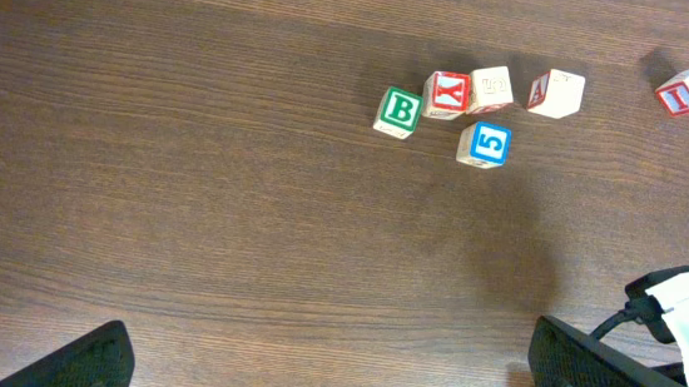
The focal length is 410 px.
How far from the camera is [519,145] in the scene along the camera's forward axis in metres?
0.367

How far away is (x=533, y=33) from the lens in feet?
1.229

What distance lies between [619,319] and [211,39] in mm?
384

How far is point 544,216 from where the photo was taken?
36.6 centimetres

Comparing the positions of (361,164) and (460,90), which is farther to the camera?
(361,164)

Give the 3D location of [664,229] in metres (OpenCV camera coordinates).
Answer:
(0.293, 0.033, 0.376)

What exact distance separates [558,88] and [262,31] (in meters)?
0.254

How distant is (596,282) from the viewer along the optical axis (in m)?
0.367

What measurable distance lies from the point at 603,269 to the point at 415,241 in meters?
0.174

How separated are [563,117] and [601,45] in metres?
0.078

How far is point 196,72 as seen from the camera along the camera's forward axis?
0.346m

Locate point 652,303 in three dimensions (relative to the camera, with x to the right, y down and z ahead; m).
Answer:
(0.193, 0.069, 0.257)

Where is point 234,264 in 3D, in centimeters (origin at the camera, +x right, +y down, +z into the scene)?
(-9.2, 6.0, 33.9)

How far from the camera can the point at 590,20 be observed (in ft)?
1.248

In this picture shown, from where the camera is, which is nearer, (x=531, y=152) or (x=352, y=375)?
(x=352, y=375)

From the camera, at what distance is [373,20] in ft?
1.187

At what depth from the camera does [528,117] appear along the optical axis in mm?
370

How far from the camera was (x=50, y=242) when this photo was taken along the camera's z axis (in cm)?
32.7

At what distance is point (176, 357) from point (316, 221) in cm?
16.2

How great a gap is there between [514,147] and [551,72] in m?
0.068

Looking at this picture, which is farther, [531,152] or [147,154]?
[531,152]
